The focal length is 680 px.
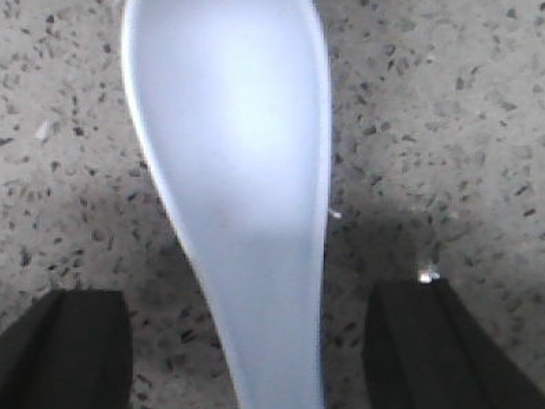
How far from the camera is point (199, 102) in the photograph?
12.2cm

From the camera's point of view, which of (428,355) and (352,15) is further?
(352,15)

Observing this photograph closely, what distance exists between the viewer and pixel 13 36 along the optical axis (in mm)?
139

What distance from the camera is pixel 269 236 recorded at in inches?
4.85

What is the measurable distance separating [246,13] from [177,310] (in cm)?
6.4

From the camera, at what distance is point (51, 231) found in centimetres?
14.4

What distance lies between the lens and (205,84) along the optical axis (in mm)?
121

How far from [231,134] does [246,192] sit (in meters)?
0.01

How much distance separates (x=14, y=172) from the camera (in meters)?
0.14

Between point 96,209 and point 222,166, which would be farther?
point 96,209

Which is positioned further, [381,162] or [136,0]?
[381,162]

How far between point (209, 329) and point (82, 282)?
29mm

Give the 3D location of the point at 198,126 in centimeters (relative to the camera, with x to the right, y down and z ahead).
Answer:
(-1.3, -1.4, 12.3)

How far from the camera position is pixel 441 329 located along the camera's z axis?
0.10 m

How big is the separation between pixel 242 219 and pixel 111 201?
0.04m

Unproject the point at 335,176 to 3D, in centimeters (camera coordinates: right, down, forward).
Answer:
(1.3, -0.6, 14.0)

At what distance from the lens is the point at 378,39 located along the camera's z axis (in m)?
0.14

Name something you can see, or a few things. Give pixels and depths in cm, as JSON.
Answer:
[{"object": "pale blue-white spoon", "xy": [235, 144], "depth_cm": 12.3}]
